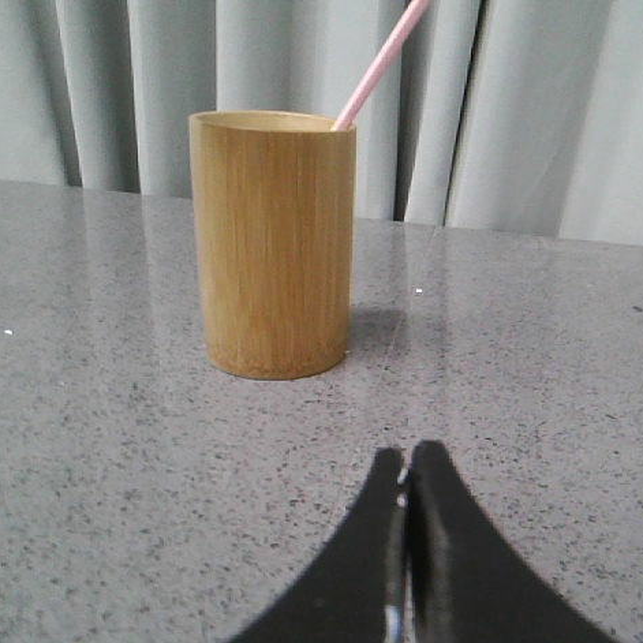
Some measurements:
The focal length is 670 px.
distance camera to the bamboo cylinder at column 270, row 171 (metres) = 0.312
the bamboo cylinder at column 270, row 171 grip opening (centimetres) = 7.7
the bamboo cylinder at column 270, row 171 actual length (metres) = 0.147
